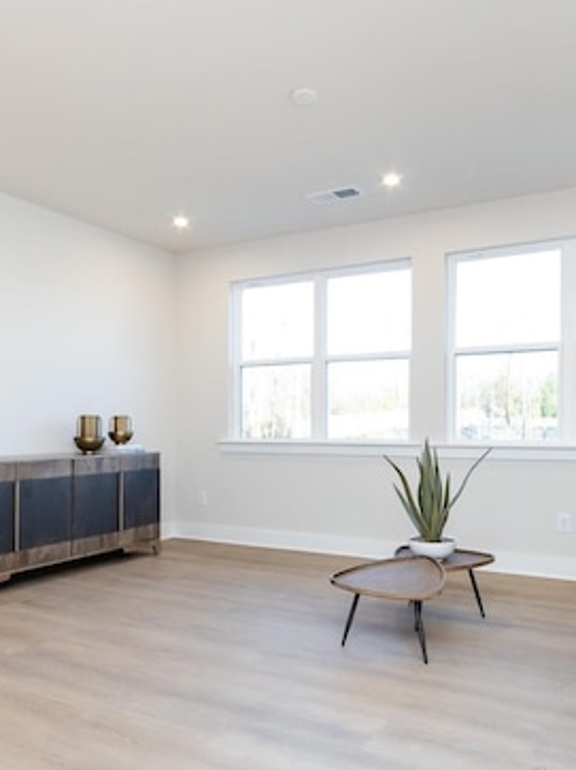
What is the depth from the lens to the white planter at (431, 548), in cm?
321.2
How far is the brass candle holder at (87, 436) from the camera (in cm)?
457.4
